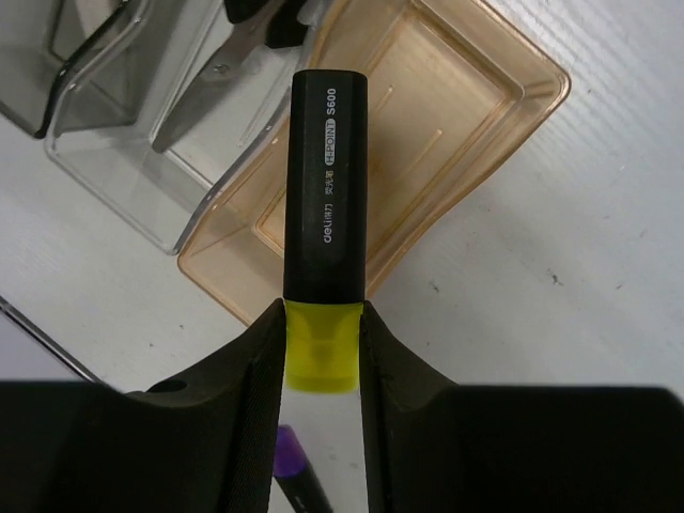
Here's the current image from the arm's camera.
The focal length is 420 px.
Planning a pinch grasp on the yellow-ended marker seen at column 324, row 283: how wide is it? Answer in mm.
My estimate is 26 mm.
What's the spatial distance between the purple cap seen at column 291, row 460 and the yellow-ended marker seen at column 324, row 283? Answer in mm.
roughly 210 mm
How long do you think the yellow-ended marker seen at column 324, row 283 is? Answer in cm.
Looks like 10.3 cm.
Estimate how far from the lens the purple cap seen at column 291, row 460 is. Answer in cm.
It's 29.5 cm away.
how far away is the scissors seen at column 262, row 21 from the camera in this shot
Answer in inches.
7.5 in or so.
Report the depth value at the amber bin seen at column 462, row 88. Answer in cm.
Depth: 19.9 cm.
